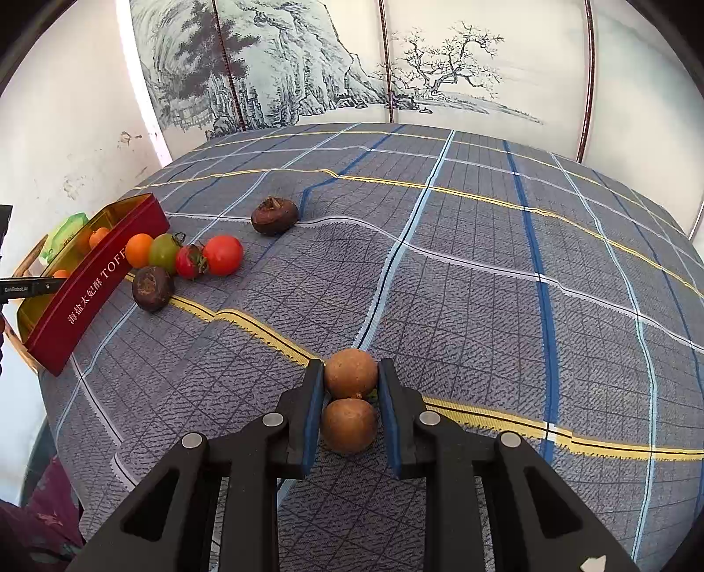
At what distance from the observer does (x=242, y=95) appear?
63.1 centimetres

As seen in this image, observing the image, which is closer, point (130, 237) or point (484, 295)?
point (484, 295)

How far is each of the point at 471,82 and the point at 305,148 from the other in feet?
1.42

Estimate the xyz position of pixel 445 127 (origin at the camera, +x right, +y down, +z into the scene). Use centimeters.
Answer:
(23.5, -42.4, 54.1)

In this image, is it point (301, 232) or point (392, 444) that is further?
point (301, 232)

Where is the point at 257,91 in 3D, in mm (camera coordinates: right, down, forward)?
(-287, -638, 616)

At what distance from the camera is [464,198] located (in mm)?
240

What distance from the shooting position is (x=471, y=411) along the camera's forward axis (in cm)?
10.5

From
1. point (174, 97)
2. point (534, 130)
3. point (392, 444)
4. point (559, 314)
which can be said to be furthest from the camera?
point (174, 97)

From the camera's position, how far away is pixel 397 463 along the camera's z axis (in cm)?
6.6

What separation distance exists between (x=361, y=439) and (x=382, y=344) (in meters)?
0.06

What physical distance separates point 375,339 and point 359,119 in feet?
2.29

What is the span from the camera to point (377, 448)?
0.348 ft

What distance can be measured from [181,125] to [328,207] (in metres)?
1.06

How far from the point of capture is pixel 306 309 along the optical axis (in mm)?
158

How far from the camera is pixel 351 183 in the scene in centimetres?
27.7

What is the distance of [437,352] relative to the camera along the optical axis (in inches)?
5.15
